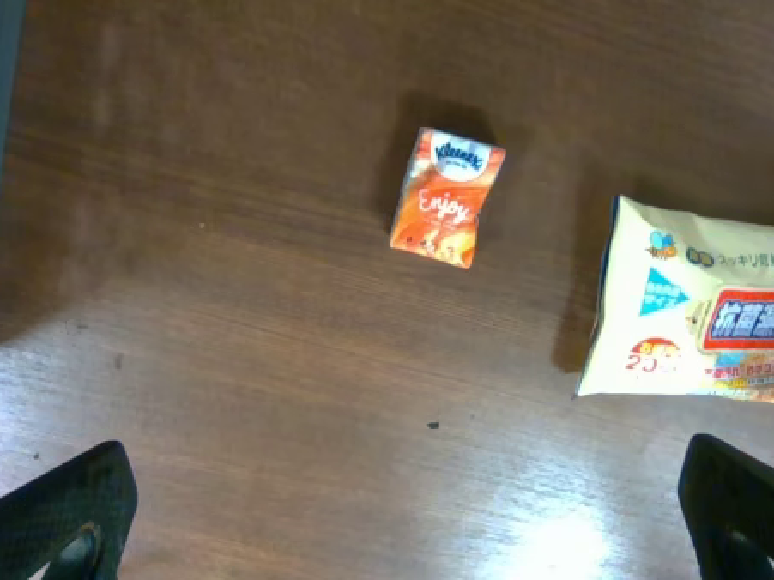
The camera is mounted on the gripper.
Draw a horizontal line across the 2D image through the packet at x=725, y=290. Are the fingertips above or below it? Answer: below
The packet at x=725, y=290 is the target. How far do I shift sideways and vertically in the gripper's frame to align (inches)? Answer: 7.7 inches right; 3.6 inches down
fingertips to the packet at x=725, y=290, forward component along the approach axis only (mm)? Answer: approx. 235 millimeters
